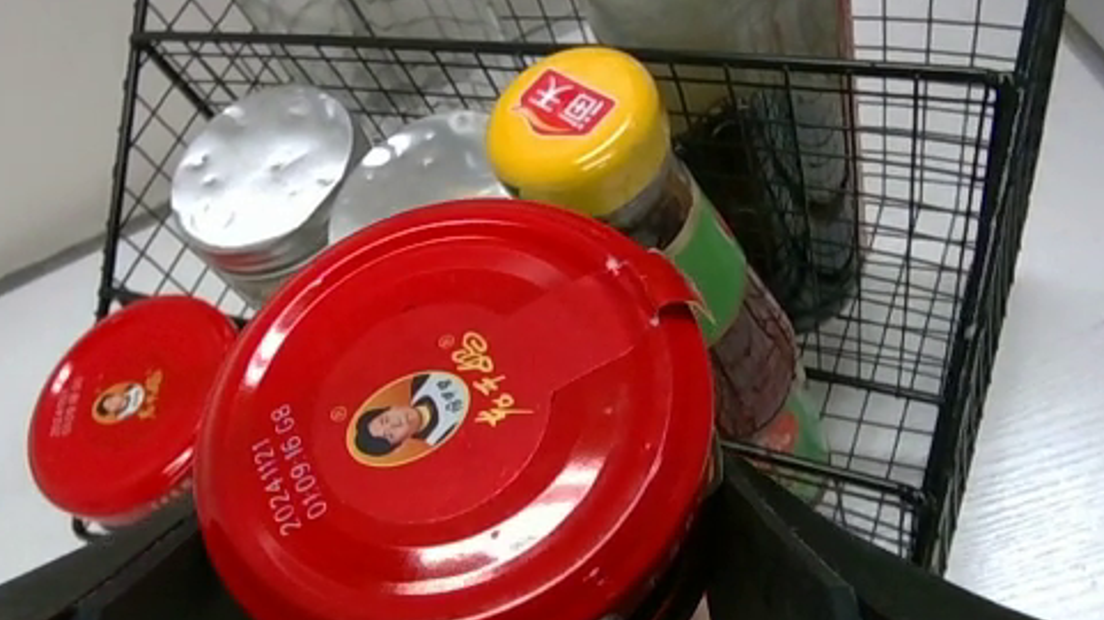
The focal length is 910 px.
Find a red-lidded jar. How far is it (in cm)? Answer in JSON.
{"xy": [462, 442], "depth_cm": 10.3}
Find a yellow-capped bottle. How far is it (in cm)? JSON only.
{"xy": [577, 129], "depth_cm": 15.7}
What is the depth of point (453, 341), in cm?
11.0
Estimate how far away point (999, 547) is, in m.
0.305
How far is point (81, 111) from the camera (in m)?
0.514
